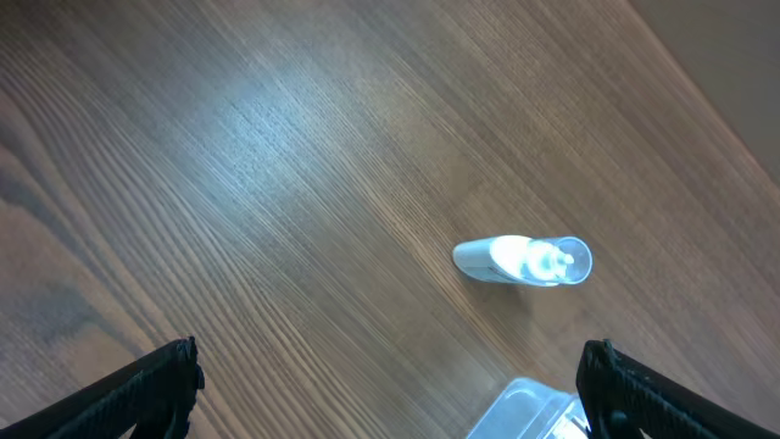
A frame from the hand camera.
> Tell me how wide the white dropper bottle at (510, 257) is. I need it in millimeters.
I'd estimate 33 mm.
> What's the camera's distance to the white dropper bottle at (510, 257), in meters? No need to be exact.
It's about 0.28 m away.
